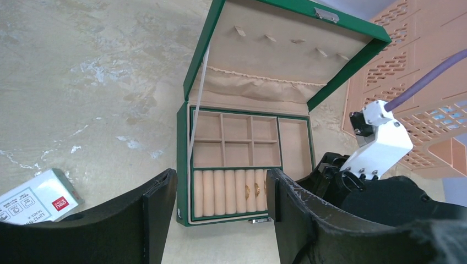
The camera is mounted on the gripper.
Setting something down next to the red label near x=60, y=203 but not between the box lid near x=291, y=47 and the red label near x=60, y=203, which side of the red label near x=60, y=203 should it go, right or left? left
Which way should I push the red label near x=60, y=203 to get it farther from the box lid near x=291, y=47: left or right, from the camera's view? left
